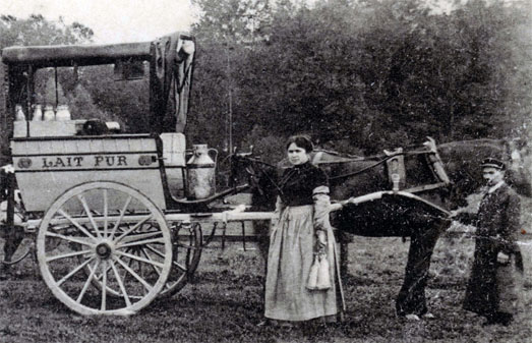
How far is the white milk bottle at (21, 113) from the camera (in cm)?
632.8
